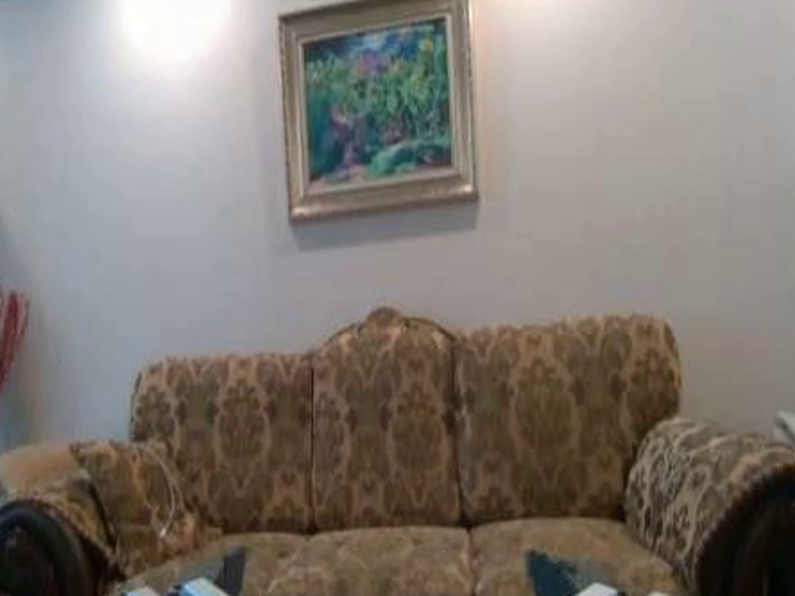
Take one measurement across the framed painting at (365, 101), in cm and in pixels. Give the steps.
Physical span ≈ 76.7 cm
Endpoints: (283, 106), (471, 96)
Span in pixels = √((471 − 283)² + (106 − 96)²) = 188 px
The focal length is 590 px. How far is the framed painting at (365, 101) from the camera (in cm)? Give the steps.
Distance from the camera = focal length × physical span / span in pixels = 590 × 76.7 / 188 = 240.7 cm
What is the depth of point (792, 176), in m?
2.126
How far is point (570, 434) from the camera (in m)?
1.948
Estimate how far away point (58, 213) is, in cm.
264.6
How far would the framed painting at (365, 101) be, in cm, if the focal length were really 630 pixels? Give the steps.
Distance from the camera = focal length × physical span / span in pixels = 630 × 76.7 / 188 = 257.0 cm
